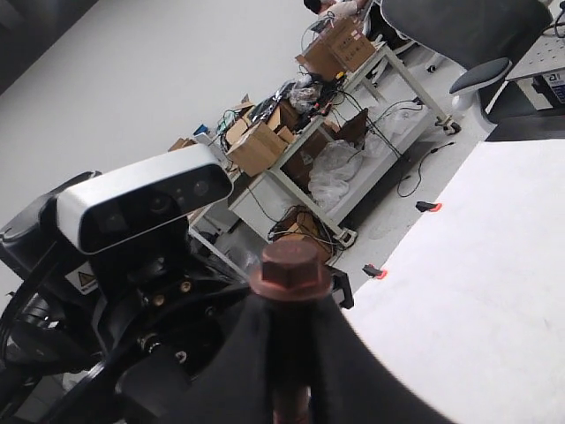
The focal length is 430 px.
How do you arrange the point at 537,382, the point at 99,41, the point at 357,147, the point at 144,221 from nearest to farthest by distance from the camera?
the point at 144,221 → the point at 537,382 → the point at 357,147 → the point at 99,41

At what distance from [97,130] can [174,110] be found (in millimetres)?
760

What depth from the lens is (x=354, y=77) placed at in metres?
2.681

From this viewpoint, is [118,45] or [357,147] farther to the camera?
[118,45]

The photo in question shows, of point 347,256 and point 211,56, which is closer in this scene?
point 347,256

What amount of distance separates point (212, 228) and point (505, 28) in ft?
11.701

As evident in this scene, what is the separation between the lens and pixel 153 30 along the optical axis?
167.80 inches

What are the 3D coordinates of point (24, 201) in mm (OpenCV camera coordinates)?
(-2533, 48, 4242)

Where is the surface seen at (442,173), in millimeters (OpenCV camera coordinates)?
(933, -139, 2596)

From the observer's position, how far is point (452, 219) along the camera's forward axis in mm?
750

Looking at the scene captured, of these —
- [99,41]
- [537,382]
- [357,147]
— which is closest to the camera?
[537,382]

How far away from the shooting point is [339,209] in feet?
9.361

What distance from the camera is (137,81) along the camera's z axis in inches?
169.29

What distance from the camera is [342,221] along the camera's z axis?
9.958 feet

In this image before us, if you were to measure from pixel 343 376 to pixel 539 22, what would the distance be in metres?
1.854

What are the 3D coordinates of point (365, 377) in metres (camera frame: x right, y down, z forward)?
(0.014, 0.031, 0.076)

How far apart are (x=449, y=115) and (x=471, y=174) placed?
95.18 inches

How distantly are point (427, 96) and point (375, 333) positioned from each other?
95.60 inches

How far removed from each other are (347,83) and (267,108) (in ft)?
1.704

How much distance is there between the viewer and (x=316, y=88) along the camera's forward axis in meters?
2.712

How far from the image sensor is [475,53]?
156.6 cm

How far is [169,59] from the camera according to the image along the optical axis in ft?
14.181

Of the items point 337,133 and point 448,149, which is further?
point 337,133
